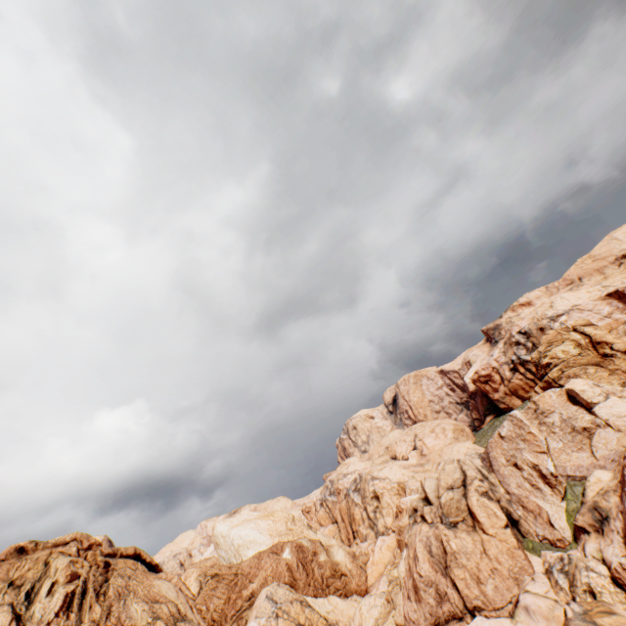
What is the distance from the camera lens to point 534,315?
72375 millimetres

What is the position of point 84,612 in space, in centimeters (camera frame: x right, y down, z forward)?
(-2148, 2820, 2944)

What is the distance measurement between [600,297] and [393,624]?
113 ft

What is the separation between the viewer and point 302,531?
56625 millimetres

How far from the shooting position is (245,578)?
4306 cm

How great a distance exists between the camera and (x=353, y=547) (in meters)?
65.2

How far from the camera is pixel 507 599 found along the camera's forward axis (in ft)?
67.1

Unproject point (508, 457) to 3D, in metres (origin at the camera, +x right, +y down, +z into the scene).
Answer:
(15.93, 11.78, 25.55)

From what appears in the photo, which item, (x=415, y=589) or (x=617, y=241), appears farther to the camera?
(x=617, y=241)

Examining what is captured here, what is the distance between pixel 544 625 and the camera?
17469mm

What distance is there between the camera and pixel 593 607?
15.8 m

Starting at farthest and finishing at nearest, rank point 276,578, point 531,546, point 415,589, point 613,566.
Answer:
point 276,578
point 415,589
point 531,546
point 613,566

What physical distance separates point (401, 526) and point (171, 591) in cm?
2977

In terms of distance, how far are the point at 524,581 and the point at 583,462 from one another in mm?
9101

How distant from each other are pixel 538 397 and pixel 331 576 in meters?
39.8

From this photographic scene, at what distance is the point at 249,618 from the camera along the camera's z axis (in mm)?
37219

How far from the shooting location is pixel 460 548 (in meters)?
23.6

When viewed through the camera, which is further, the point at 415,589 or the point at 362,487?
the point at 362,487

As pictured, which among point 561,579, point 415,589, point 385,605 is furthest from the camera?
point 385,605

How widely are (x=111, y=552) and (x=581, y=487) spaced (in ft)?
174

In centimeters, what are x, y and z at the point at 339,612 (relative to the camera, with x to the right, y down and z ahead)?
(352, 3927, 4100)

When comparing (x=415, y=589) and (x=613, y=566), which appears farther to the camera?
(x=415, y=589)

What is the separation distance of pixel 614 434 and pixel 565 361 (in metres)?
7.17
